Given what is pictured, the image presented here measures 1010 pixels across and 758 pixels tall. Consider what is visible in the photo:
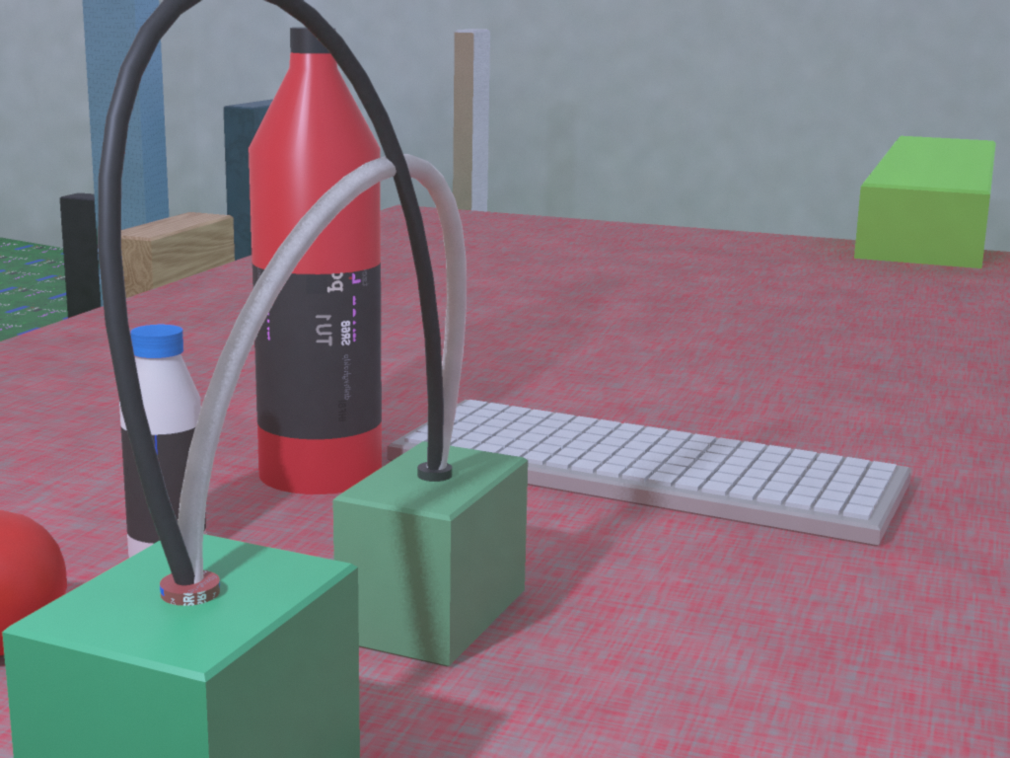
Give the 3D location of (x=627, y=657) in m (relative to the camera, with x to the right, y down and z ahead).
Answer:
(0.065, 0.148, 0.732)

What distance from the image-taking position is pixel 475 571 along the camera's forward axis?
73.3cm

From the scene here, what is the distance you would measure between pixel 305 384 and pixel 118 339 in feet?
1.34

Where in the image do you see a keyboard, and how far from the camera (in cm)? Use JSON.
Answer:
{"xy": [685, 471], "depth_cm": 97.4}

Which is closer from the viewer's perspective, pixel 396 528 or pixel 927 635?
pixel 396 528

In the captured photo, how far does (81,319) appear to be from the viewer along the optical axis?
1425mm

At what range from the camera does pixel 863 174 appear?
3662 millimetres

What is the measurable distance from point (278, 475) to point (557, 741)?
1.223 ft

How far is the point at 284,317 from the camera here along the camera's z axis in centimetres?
92.3

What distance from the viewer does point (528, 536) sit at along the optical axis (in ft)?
2.92

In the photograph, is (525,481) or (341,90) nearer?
(525,481)

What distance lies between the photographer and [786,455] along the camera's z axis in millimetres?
1005

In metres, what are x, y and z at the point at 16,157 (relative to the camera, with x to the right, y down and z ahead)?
(-1.949, -0.883, 5.506)

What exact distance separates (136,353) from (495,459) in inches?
8.69

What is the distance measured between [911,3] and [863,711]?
3146 millimetres

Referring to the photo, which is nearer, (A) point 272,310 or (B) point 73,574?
(B) point 73,574

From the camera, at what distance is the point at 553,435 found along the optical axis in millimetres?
1035

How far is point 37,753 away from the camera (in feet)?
1.72
